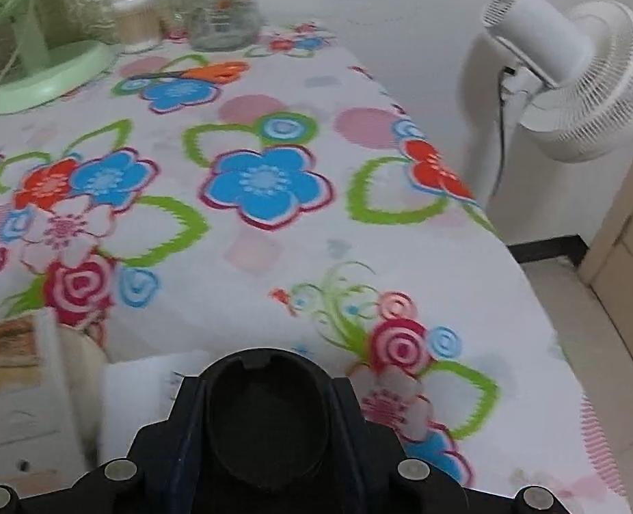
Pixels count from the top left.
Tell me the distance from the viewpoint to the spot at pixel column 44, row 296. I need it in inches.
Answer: 7.6in
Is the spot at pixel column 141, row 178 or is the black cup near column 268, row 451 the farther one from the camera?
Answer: the spot at pixel column 141, row 178
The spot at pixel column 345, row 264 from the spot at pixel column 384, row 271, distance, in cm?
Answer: 2.0cm
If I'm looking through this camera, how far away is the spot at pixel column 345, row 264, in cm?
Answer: 21.1cm
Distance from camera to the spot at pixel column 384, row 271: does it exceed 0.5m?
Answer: no
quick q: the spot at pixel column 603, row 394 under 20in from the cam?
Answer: no
